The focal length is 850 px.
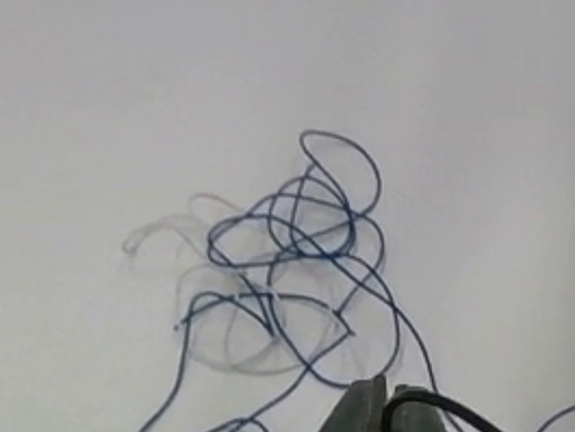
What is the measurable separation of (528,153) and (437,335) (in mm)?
144

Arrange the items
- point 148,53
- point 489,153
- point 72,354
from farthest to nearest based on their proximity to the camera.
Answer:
point 148,53
point 489,153
point 72,354

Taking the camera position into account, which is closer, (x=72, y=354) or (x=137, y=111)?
(x=72, y=354)

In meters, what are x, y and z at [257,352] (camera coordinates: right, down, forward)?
(-0.015, 0.070, 0.437)

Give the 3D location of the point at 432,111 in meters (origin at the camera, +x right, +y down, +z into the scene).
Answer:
(0.093, -0.066, 0.539)

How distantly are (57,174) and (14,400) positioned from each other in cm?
15.7

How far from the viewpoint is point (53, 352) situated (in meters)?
0.46

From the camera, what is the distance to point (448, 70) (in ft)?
1.85

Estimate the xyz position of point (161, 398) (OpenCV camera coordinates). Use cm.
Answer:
(-6.1, 9.0, 42.7)

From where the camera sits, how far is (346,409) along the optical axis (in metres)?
0.13

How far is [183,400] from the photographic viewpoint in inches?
16.71

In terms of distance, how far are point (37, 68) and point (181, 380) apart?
0.29 metres

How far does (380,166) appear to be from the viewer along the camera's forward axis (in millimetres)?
513

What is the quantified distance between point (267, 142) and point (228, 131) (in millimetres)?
28

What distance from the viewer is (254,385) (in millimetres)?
424

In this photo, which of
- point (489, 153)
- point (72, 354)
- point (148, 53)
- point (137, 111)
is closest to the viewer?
point (72, 354)

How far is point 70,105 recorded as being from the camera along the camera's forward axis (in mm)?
591

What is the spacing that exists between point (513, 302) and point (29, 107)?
0.34 m

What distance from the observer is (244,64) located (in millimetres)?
596

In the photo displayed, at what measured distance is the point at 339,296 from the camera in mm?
452

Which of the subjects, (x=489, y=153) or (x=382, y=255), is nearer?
(x=382, y=255)

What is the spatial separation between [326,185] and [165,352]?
136 mm
